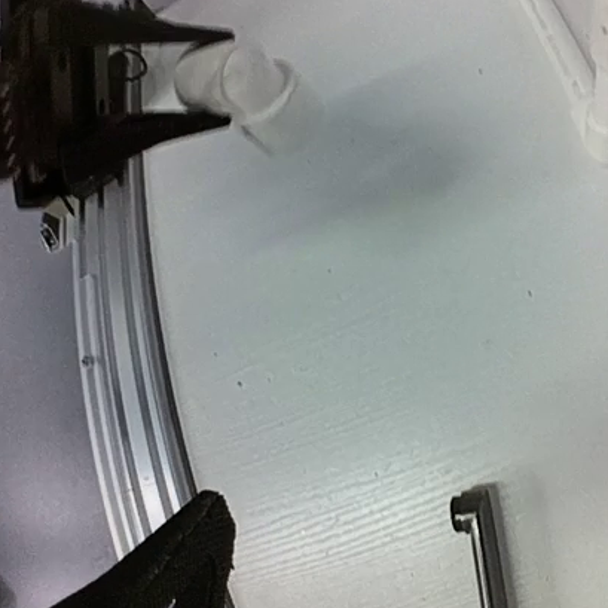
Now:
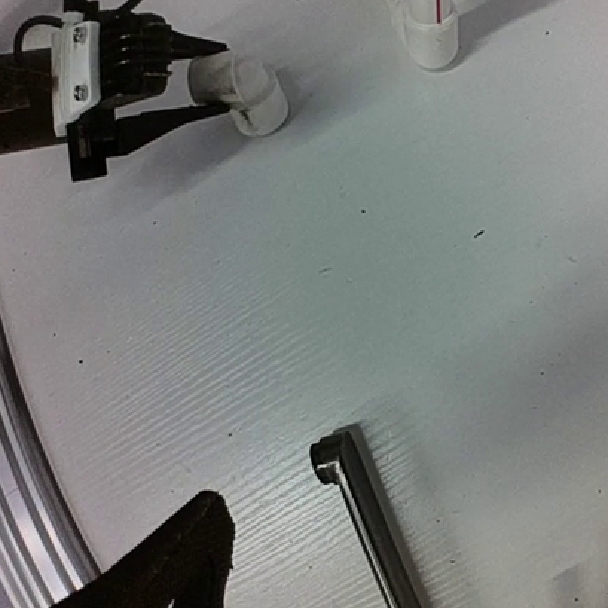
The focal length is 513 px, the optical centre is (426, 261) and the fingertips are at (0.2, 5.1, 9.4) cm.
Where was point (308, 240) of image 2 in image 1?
[474, 312]
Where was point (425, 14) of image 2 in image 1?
out of view
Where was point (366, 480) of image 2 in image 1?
[494, 536]
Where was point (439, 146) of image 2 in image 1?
[605, 240]
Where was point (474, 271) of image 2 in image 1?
out of view
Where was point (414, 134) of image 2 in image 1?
[583, 224]
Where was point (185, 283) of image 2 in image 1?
[351, 330]
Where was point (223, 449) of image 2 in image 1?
[367, 487]
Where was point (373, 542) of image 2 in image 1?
[489, 589]
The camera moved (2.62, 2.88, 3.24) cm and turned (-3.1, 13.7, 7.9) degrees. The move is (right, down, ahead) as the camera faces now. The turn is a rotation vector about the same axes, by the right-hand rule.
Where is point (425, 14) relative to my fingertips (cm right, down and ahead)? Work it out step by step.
In image 1: out of view, so can't triangulate
Depth: about 26.8 cm
Right of the camera: about 0.0 cm
Down from the camera: about -14.0 cm
Offset = (right, down, depth) - fingertips = (0.0, -14.0, 26.8) - (0.2, 5.1, 9.4) = (-0.2, -19.1, 17.4) cm
Is that point where the fingertips would close? no
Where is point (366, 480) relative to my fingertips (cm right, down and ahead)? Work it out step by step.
In image 1: (494, 536)
Lens distortion: too large to triangulate
Depth: about 25.8 cm
Right of the camera: about -3.2 cm
Down from the camera: about 11.8 cm
Offset = (right, down, depth) - fingertips = (-3.2, 11.8, 25.8) - (0.2, 5.1, 9.4) = (-3.4, 6.7, 16.4) cm
Is that point where the fingertips would close? no
